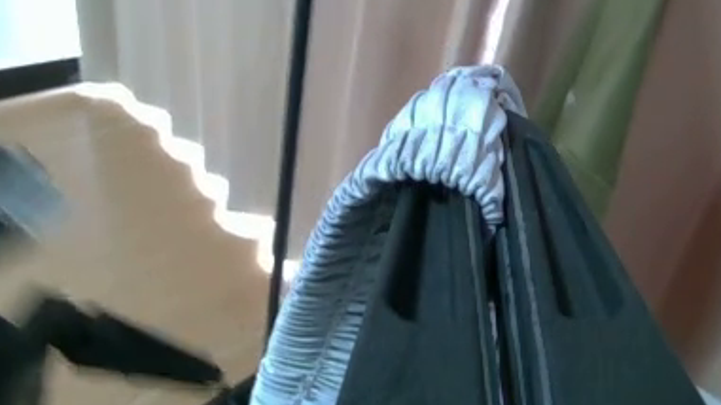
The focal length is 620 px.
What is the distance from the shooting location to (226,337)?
3.859 ft

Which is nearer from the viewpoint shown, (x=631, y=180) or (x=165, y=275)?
(x=631, y=180)

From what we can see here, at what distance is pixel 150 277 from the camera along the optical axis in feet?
4.194

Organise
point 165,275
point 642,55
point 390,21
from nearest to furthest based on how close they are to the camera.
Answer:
point 642,55, point 390,21, point 165,275

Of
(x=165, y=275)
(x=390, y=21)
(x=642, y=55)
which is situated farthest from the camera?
(x=165, y=275)

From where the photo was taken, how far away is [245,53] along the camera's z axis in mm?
1046

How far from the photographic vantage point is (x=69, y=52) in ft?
5.987

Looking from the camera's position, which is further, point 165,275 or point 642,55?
point 165,275

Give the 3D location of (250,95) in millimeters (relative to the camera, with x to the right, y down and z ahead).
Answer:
(-185, -186, 1081)

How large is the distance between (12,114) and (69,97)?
0.456 feet

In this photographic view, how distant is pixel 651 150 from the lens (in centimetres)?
61.6

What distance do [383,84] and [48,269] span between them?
0.832 meters

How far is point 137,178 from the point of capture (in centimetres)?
150.3

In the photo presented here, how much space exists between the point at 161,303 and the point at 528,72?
856 millimetres

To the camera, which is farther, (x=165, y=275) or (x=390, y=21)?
(x=165, y=275)

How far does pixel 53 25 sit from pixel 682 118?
1.709 metres

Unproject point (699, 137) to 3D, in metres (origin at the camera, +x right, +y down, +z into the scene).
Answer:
(0.337, -0.064, 0.573)

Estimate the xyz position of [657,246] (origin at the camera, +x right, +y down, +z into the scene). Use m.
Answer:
(0.332, 0.050, 0.657)

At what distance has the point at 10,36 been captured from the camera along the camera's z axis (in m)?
1.746

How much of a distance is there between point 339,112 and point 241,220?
0.431 meters

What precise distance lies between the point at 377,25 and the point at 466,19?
0.481 ft

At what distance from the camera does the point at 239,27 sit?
3.363 feet

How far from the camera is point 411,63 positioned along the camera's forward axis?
2.501 feet
